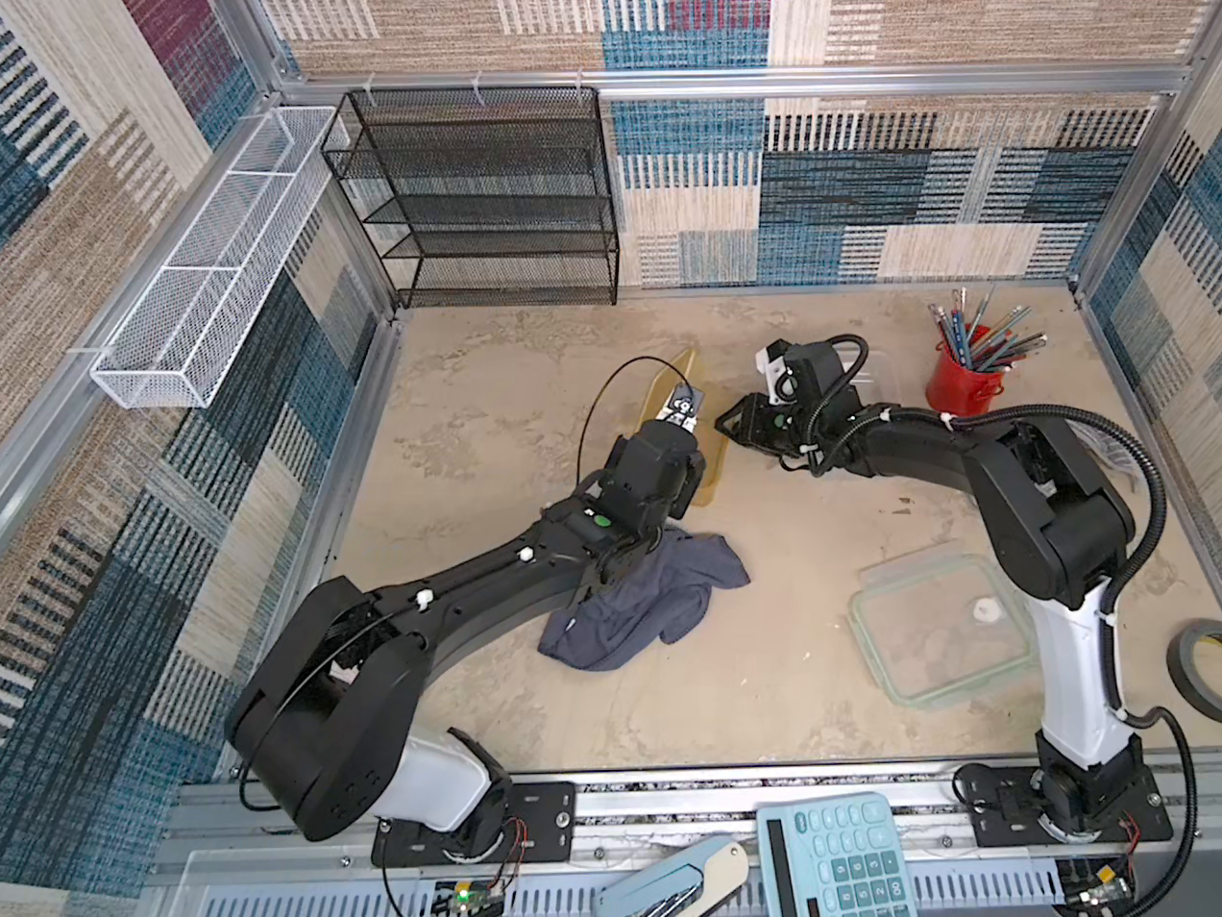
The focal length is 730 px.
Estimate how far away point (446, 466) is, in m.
1.026
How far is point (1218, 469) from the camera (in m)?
0.961
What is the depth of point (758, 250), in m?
1.218
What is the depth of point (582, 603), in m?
0.607
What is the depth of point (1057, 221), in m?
1.177
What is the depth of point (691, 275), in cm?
124.8
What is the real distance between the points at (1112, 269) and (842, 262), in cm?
43.8
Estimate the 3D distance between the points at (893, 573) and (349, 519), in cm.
72.3
